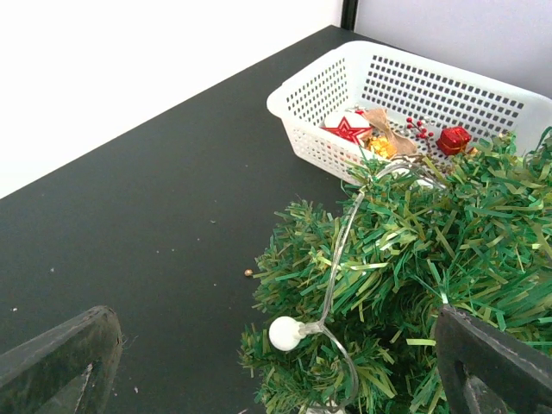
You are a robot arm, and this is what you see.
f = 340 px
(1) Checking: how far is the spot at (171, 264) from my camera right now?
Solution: ~17.3 inches
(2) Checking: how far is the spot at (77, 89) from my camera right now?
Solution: ~20.4 inches
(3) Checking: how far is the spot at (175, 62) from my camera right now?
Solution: ~24.4 inches
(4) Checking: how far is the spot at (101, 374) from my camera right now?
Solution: ~3.5 inches
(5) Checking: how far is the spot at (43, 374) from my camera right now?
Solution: ~2.7 inches
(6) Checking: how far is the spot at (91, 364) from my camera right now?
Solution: ~3.3 inches
